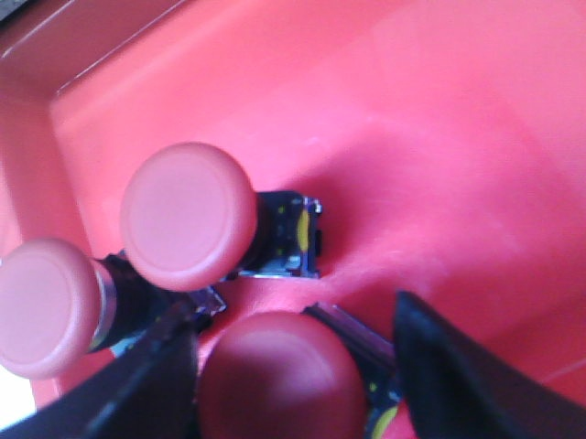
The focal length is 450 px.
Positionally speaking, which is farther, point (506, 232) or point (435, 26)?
point (435, 26)

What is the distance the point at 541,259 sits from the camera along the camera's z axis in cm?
15.1

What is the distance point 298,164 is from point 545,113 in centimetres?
9.1

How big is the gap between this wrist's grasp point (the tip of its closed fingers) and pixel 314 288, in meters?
0.06

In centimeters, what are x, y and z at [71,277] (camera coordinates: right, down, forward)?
(-5.7, 1.8, 12.0)

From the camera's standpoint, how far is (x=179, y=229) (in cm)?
11.2

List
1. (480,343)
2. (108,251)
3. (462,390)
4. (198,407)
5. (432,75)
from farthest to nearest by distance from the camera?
(108,251) > (432,75) > (480,343) > (198,407) > (462,390)

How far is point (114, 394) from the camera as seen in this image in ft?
0.24

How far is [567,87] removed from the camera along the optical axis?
160mm

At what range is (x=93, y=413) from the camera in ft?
0.22

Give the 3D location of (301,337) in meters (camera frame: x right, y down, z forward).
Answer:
(0.002, 0.028, 0.096)

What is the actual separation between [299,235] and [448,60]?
0.09 meters

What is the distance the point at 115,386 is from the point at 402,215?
120mm

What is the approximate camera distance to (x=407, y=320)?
0.360 ft

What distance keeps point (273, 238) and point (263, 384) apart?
51 millimetres

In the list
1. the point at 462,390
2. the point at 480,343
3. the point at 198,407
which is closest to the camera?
the point at 462,390

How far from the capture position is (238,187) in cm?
11.0

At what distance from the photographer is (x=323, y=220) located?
0.18 metres

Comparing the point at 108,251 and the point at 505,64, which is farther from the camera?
the point at 108,251

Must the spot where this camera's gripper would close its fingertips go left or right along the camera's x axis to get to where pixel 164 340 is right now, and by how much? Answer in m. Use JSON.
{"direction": "left", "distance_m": 0.029}

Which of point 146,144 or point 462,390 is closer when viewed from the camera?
point 462,390

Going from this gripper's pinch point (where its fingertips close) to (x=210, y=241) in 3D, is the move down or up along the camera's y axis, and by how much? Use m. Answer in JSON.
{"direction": "up", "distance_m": 0.024}

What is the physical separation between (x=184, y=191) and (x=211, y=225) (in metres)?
0.01

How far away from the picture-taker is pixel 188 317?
111 mm

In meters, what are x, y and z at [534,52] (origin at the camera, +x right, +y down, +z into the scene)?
(0.089, -0.057, 0.166)

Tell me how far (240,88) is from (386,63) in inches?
2.56

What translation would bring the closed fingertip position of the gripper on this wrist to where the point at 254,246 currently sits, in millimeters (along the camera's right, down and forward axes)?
(-14, -21, 17)
